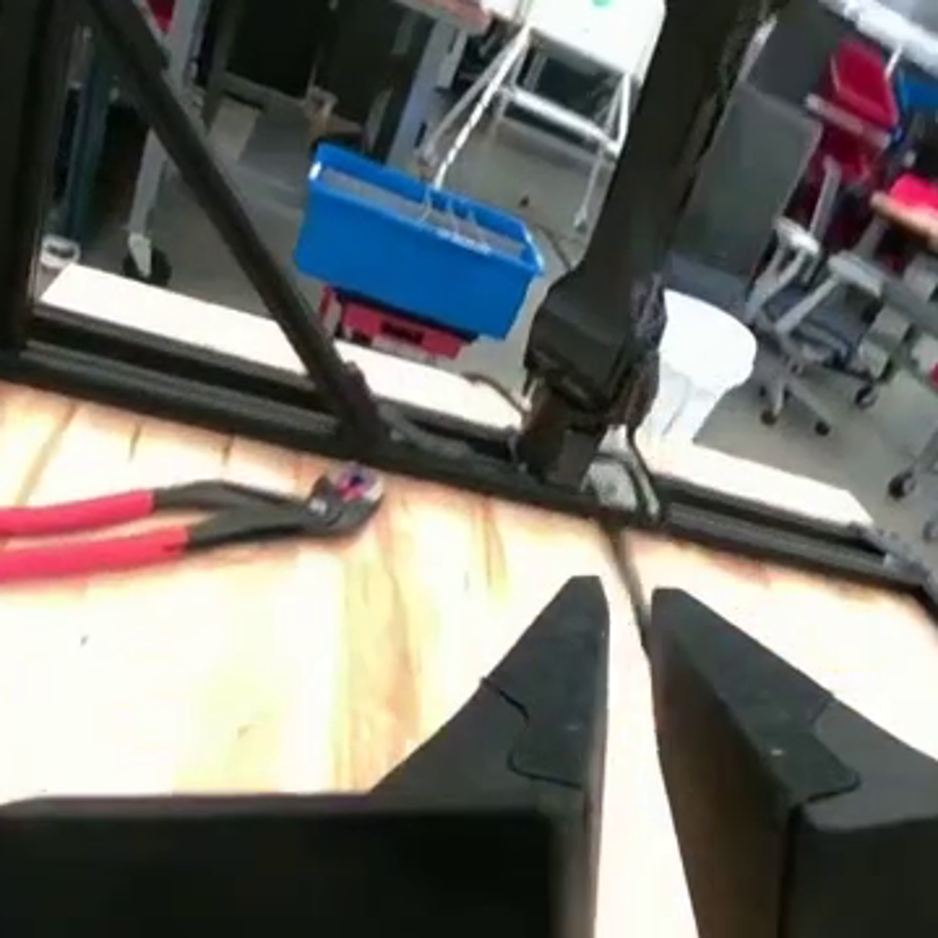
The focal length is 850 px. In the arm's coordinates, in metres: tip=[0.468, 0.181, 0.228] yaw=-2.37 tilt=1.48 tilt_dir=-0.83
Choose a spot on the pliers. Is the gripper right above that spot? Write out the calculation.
Pliers: at (92, 556)
Where the gripper would land: below the image
Error right in the image ≈ -0.164 m
Error up in the image ≈ 0.236 m
Image right, in the arm's axes = (cos(yaw), sin(yaw)) = (cos(-2.37), sin(-2.37)) = (-0.717, -0.697)
Image up, in the arm's axes = (-sin(yaw), cos(yaw)) = (0.697, -0.717)
Move = error right · image right + error up · image up = -0.164 · (-0.717, -0.697) + 0.236 · (0.697, -0.717) = (0.282, -0.055) m
Goal = tip + move = (0.468, 0.181) + (0.282, -0.055) = (0.750, 0.126) m
Length of the move = √(0.282² + (-0.055)²) = 0.287 m
Lined up (within 0.02 m)? 0.287 ≥ 0.02, so no
